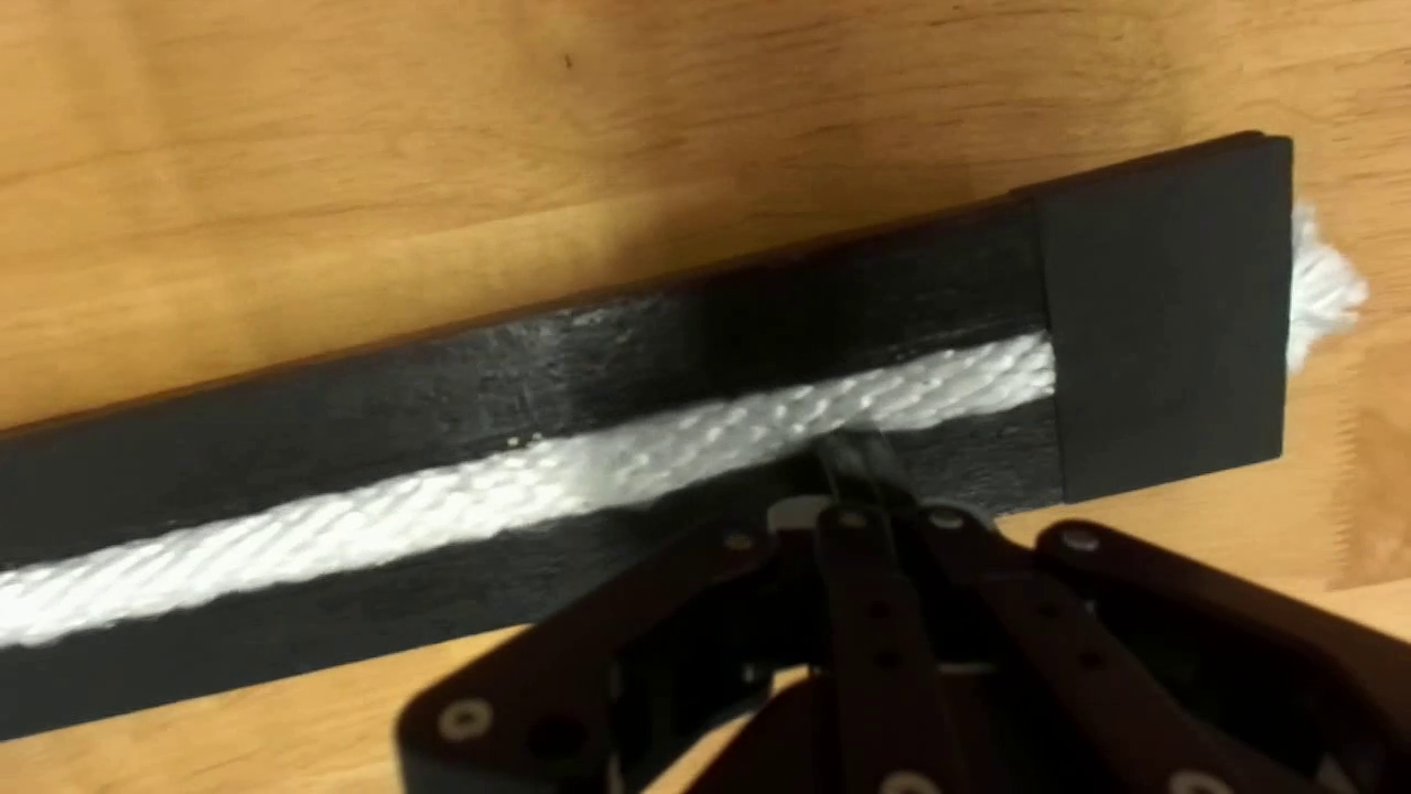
**I need the width of the black cover at (x=1169, y=321). I need it in inches. Answer in JSON.**
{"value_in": 2.0}

**From the camera, how far is the black cover at (x=1169, y=321) in inches? Answer in JSON.**
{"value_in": 6.5}

**Depth estimate for the frayed white tuft at (x=1322, y=288), please. I need it in inches. Answer in JSON.**
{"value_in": 6.7}

